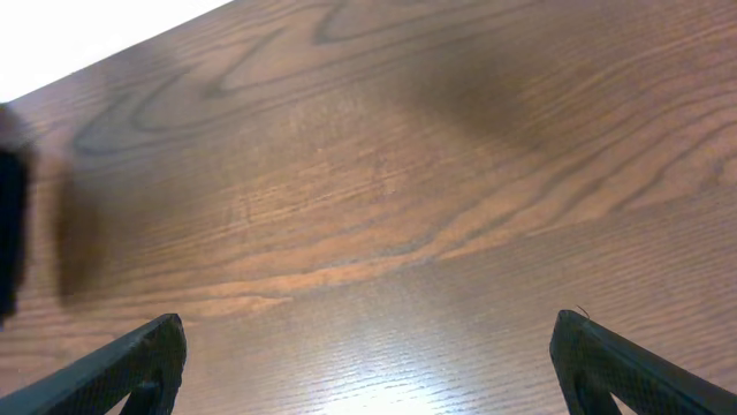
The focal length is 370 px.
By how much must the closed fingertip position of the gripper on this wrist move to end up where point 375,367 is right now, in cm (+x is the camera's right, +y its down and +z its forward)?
(1.0, 10.4, 22.6)

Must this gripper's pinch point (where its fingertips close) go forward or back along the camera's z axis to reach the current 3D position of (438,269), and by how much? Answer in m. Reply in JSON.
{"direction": "forward", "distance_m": 0.228}

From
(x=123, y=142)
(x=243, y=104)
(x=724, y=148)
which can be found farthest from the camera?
(x=123, y=142)

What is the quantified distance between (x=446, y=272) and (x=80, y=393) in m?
0.28

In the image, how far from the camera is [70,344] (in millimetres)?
407

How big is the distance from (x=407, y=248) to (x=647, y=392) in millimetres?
270

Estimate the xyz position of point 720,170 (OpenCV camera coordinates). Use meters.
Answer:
(0.271, -0.027, 0.282)

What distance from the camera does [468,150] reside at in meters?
0.33

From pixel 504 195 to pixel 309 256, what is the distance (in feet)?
0.61

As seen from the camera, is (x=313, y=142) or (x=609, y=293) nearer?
(x=609, y=293)

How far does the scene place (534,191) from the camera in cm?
31.3

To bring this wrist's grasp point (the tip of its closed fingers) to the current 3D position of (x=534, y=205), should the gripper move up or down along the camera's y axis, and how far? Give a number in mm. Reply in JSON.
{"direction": "up", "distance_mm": 35}

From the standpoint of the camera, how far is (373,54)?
37.6 cm

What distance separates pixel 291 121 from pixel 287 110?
15 mm

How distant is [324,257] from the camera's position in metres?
0.35

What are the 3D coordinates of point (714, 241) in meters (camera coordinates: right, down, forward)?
(0.260, 0.027, 0.275)

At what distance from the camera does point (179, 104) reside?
42.8 centimetres

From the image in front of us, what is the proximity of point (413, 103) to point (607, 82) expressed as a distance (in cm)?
16.5

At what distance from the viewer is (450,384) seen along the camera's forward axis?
303 millimetres

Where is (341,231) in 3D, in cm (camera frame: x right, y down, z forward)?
(-2.2, 2.4, 35.1)

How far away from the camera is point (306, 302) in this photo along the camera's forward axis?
0.35 meters

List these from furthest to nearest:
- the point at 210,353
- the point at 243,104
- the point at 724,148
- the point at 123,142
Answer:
the point at 123,142, the point at 243,104, the point at 210,353, the point at 724,148

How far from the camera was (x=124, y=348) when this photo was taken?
0.247ft

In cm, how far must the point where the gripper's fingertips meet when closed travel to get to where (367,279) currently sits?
24.3

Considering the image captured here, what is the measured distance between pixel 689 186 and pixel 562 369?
0.946 feet

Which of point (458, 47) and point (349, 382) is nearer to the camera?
point (349, 382)

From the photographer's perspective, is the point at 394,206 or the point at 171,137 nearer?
the point at 394,206
